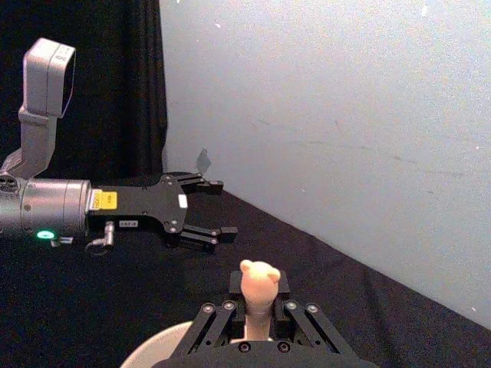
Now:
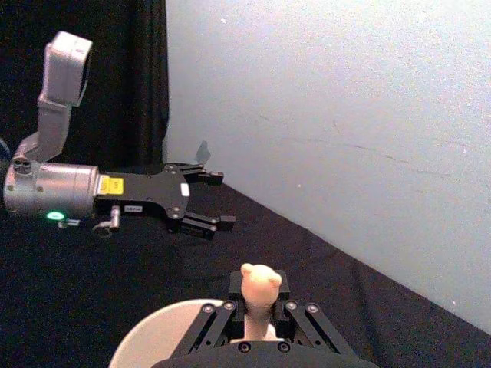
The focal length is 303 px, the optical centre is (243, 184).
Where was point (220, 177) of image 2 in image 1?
[220, 186]
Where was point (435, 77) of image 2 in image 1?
[441, 72]
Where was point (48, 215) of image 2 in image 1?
[38, 235]
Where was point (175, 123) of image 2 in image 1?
[173, 130]
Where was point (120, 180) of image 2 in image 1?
[114, 194]
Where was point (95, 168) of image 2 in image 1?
[86, 182]
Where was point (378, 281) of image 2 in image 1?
[390, 288]
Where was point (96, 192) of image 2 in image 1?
[88, 207]
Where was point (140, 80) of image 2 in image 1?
[137, 89]
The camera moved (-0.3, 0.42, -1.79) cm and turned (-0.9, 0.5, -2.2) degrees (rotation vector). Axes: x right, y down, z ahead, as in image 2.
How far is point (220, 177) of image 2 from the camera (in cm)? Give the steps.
Match in image 1: (220, 186)
Lens distortion: small
Corrected for the turn = (220, 186) rotated by (0.9, -0.5, 2.2) degrees = (217, 180)
Parallax in x = 217 - 220 = -3 px, too small to triangulate
Depth ~ 38.8 cm
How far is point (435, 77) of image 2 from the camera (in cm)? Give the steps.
Match in image 1: (441, 72)
Lens distortion: small
Corrected for the turn = (441, 72) rotated by (0.9, -0.5, 2.2) degrees = (443, 75)
Parallax in x = 443 - 435 = 8 px, too small to triangulate
Depth ~ 38.2 cm
